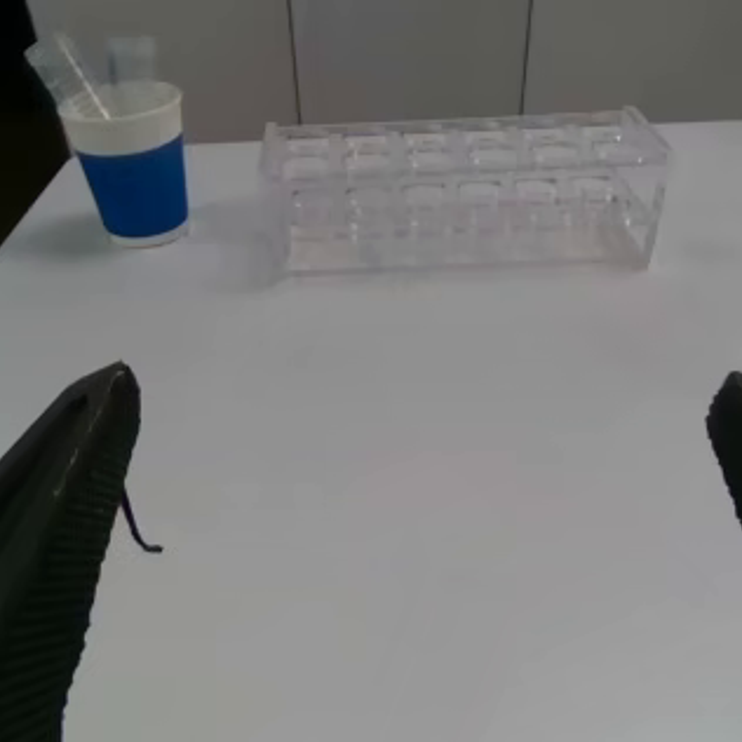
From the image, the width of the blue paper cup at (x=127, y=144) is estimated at 6.3 cm.
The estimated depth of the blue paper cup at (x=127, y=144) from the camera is 47.1 cm.
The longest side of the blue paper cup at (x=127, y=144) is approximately 10.4 cm.
